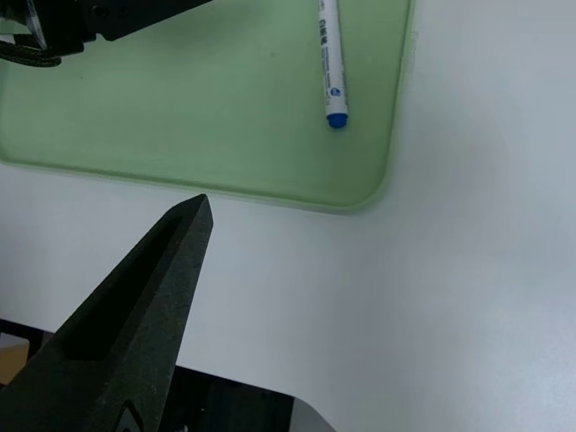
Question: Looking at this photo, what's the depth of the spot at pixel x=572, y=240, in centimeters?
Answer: 30.3 cm.

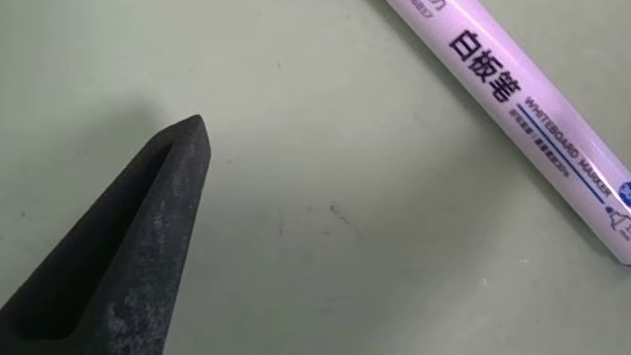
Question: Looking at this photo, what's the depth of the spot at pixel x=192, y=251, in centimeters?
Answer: 15.6 cm.

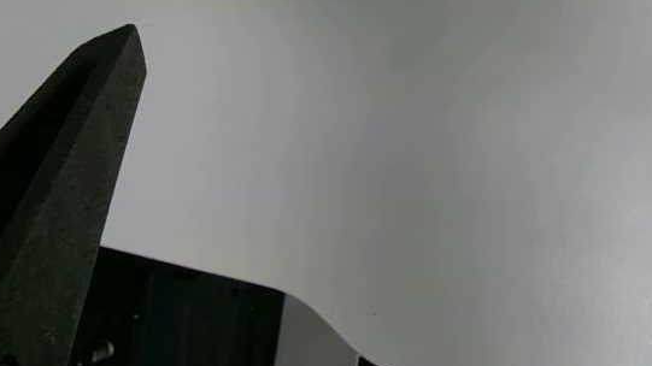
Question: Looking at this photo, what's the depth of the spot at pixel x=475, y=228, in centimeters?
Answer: 33.2 cm.

